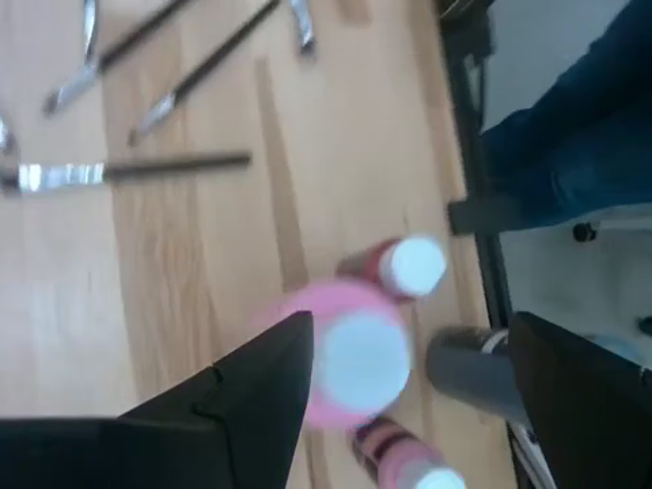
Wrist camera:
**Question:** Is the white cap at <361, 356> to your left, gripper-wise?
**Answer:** yes

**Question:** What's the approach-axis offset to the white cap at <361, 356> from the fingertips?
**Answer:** 9 millimetres.

